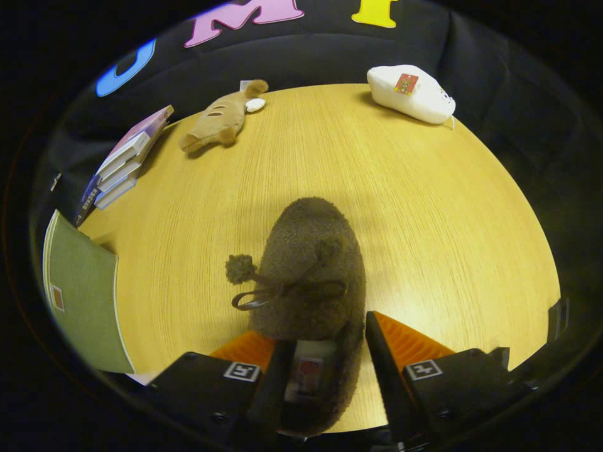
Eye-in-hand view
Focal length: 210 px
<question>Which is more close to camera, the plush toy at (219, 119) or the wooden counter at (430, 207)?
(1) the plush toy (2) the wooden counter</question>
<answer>(2) the wooden counter</answer>
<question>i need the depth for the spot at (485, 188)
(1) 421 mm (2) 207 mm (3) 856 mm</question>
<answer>(2) 207 mm</answer>
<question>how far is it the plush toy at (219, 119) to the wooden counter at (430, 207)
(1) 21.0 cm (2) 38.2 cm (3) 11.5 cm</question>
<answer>(2) 38.2 cm</answer>
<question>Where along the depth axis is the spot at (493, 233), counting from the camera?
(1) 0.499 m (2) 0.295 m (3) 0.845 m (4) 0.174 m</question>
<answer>(4) 0.174 m</answer>
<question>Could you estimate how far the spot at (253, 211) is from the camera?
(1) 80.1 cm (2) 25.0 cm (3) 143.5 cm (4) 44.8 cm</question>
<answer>(2) 25.0 cm</answer>
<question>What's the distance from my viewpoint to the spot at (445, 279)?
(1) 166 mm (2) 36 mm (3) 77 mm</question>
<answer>(1) 166 mm</answer>
